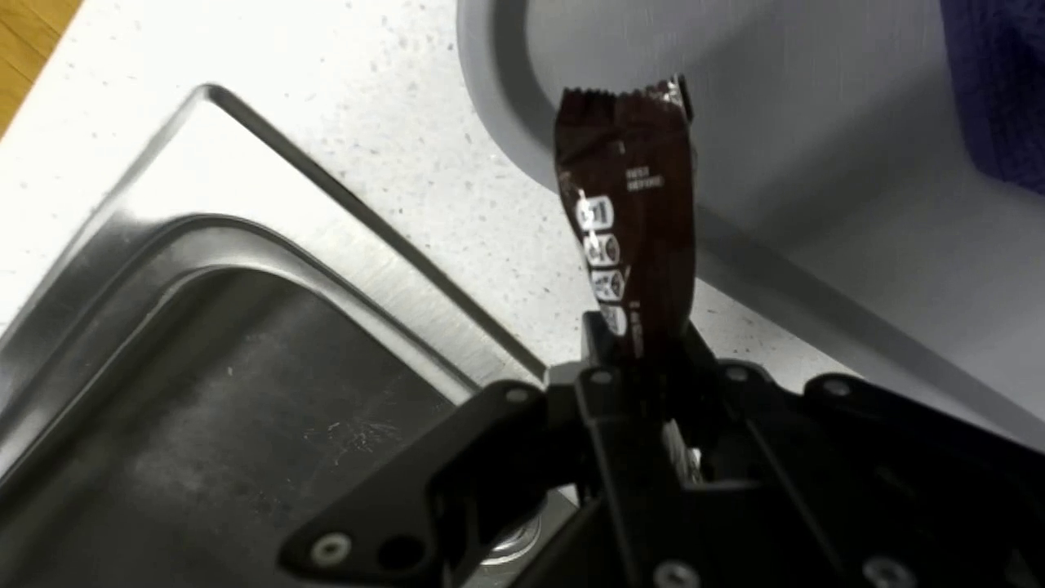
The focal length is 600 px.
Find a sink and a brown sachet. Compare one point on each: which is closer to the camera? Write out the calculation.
Sink: at (359, 254), depth ≈ 24.2 cm
Brown sachet: at (632, 220), depth ≈ 12.5 cm
Depths: 12.5 < 24.2
Closer to the camera: brown sachet
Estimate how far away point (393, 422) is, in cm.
46.1
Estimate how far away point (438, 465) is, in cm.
9.9
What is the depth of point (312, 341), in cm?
42.0
